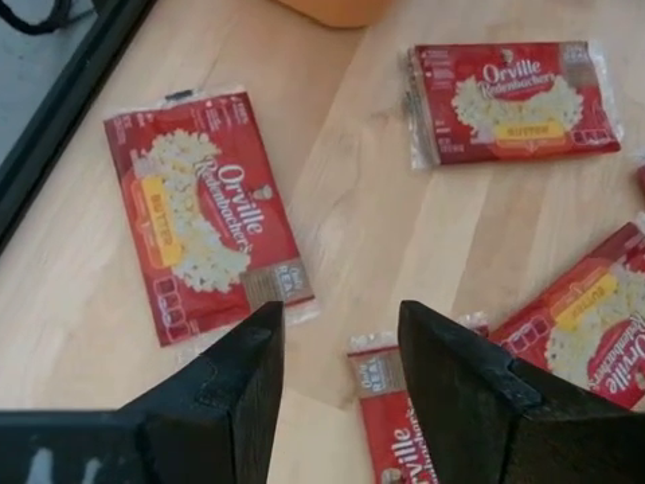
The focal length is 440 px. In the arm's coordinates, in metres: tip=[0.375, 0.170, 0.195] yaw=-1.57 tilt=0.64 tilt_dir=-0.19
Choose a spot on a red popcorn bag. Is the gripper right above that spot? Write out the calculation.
Red popcorn bag: at (620, 317)
Spot straight below the gripper: (287, 352)
Gap right in the image ≈ 0.246 m
Gap up in the image ≈ 0.025 m
Image right, in the arm's axes = (cos(yaw), sin(yaw)) = (cos(-1.57), sin(-1.57)) = (0.001, -1.000)
Image up, in the arm's axes = (-sin(yaw), cos(yaw)) = (1.000, 0.001)
Move = gap right · image right + gap up · image up = 0.246 · (0.001, -1.000) + 0.025 · (1.000, 0.001) = (0.025, -0.246) m
New position = tip + move = (0.375, 0.170) + (0.025, -0.246) = (0.400, -0.076) m
Length of the move = √(0.025² + (-0.246)²) = 0.247 m
Lined up (within 0.02 m)? 0.247 ≥ 0.02, so no
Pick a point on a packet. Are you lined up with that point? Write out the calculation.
Packet: at (509, 101)
Spot straight below the gripper: (287, 352)
Gap right in the image ≈ 0.176 m
Gap up in the image ≈ 0.198 m
Image right, in the arm's axes = (cos(yaw), sin(yaw)) = (cos(-1.57), sin(-1.57)) = (0.001, -1.000)
Image up, in the arm's axes = (-sin(yaw), cos(yaw)) = (1.000, 0.001)
Move = gap right · image right + gap up · image up = 0.176 · (0.001, -1.000) + 0.198 · (1.000, 0.001) = (0.198, -0.176) m
New position = tip + move = (0.375, 0.170) + (0.198, -0.176) = (0.573, -0.006) m
Length of the move = √(0.198² + (-0.176)²) = 0.265 m
Lined up (within 0.02 m)? 0.265 ≥ 0.02, so no
